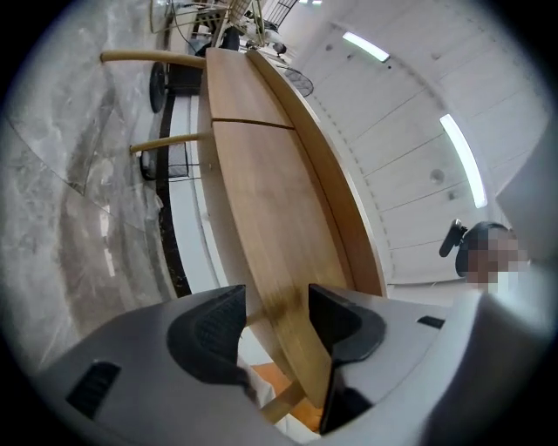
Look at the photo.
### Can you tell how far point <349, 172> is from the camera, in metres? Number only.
2.140

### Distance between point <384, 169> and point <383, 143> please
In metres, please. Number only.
0.461

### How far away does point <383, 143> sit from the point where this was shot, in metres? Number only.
1.722

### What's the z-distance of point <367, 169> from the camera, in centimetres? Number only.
208.9

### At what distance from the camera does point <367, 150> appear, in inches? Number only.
78.1

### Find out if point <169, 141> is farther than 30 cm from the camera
yes

